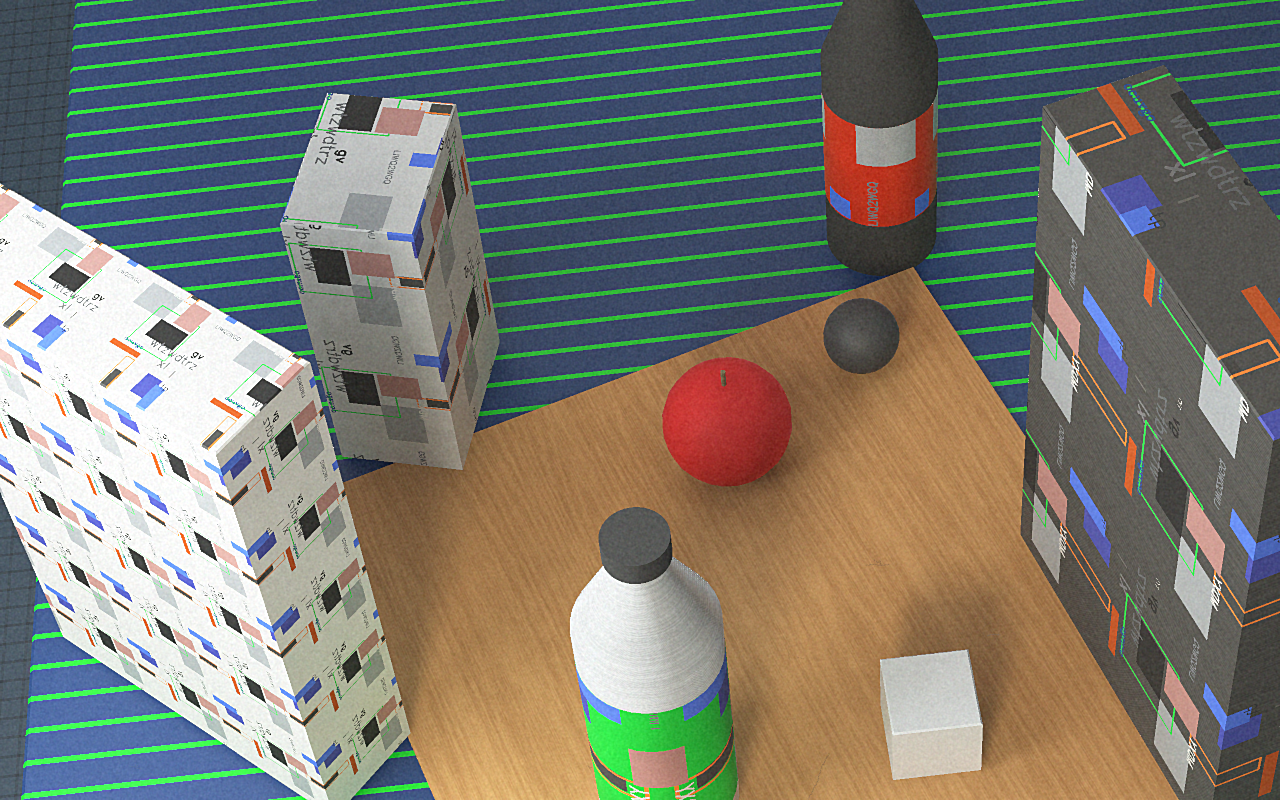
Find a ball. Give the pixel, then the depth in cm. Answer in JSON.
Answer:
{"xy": [861, 336], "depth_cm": 142.3}

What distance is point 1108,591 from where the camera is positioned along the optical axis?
127.6 cm

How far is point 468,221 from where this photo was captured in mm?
1391

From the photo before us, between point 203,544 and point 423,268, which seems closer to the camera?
point 203,544

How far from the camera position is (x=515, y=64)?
161.9cm

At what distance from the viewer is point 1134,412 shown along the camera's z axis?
1.16 metres

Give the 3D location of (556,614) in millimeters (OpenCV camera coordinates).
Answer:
(-42, 107, 1373)

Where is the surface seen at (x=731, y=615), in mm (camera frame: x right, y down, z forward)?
(45, 107, 1365)

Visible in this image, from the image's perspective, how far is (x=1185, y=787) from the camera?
126.6 centimetres

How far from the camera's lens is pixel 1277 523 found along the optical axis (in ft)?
3.52

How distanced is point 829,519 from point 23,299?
1.457 feet

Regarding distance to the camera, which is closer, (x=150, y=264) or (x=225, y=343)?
(x=225, y=343)

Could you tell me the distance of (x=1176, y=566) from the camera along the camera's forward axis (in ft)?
3.86

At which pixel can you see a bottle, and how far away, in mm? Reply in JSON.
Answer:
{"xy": [653, 670], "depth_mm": 1166}

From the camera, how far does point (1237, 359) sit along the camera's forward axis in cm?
105.1

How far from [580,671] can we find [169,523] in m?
0.19

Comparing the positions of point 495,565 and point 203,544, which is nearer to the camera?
point 203,544

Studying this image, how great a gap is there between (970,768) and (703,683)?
17.7 cm

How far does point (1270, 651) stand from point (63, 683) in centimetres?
59.4
